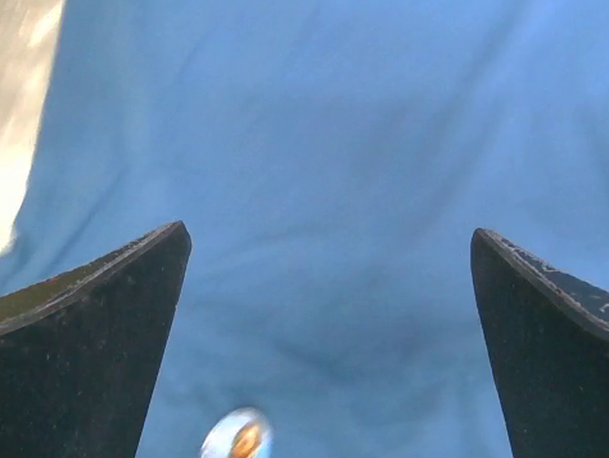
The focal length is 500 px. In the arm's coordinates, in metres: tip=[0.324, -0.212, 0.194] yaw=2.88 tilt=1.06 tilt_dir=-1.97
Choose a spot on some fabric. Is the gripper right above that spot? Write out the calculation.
Fabric: pixel (339, 68)
Where the gripper would land: (270, 248)
Error right in the image ≈ 0.042 m
Error up in the image ≈ 0.122 m
Image right, in the arm's axes = (cos(yaw), sin(yaw)) = (cos(2.88), sin(2.88)) = (-0.966, 0.259)
Image up, in the arm's axes = (-sin(yaw), cos(yaw)) = (-0.259, -0.966)
Move = error right × image right + error up × image up = 0.042 × (-0.966, 0.259) + 0.122 × (-0.259, -0.966) = (-0.072, -0.107) m
Goal = tip + move = (0.324, -0.212) + (-0.072, -0.107) = (0.252, -0.319) m
Distance to move = √((-0.072)² + (-0.107)²) = 0.129 m
Lined up (within 0.02 m)? 0.129 ≥ 0.02, so no
